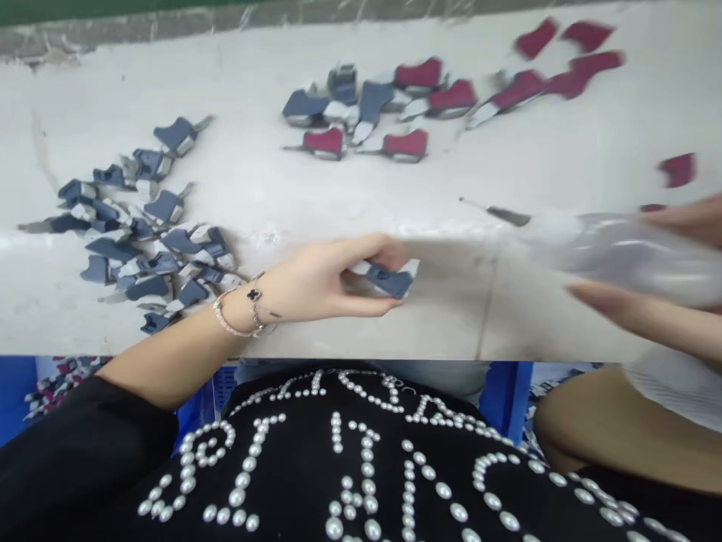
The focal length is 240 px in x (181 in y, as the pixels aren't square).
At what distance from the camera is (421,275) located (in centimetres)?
25.2

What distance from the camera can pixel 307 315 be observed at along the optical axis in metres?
0.17

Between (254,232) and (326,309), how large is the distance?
0.418 ft

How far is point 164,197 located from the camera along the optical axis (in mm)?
183

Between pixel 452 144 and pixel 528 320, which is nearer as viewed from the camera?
pixel 452 144

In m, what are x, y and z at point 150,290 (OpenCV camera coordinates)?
(-0.204, 0.026, 0.191)

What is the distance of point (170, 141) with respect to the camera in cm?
17.2

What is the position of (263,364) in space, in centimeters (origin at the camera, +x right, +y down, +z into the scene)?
(-14.5, 18.5, 33.4)

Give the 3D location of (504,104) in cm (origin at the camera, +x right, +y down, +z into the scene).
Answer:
(11.5, -18.2, 22.0)

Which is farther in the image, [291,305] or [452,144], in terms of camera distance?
[452,144]

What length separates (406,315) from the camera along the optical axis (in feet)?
0.85

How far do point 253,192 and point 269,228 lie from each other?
49 mm

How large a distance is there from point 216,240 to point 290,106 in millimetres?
164

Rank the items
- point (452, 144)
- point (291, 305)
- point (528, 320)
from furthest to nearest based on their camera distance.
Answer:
point (528, 320) → point (452, 144) → point (291, 305)

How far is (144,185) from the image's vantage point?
0.18m

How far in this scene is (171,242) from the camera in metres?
0.19

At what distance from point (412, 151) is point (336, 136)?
0.221 ft

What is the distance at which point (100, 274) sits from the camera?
0.604 ft

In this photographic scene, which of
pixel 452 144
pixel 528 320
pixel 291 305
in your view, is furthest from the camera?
pixel 528 320

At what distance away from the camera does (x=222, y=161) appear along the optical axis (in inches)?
7.79

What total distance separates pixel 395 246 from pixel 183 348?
195mm

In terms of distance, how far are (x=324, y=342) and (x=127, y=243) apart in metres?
0.25
